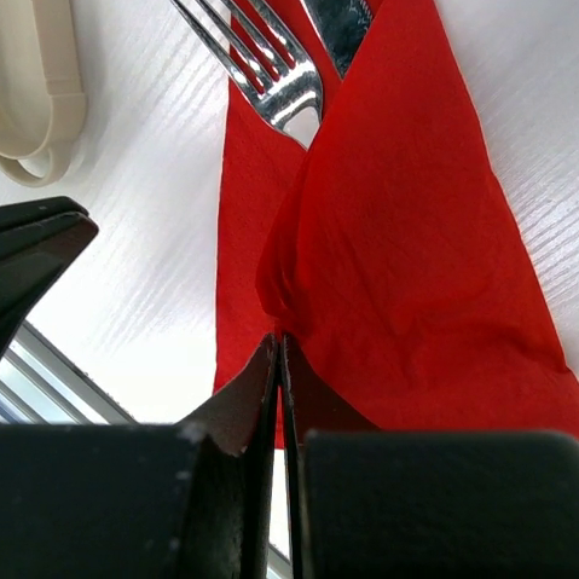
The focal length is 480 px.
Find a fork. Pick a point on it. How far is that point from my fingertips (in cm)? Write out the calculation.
Where the fingertips would meet: at (276, 345), depth ≈ 14.9 cm
Fork: at (282, 90), depth ≈ 16.6 cm
Forward = object depth - fingertip depth = 16.6 - 14.9 = 1.7 cm
Right of the fingertips ≈ 0.2 cm
Down from the fingertips ≈ -8.8 cm
Total distance = √(forward² + right² + down²) = √(1.7² + 0.2² + (-8.8)²) = 9.0 cm
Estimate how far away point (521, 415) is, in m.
0.177
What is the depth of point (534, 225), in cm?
15.9
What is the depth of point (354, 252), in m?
0.178
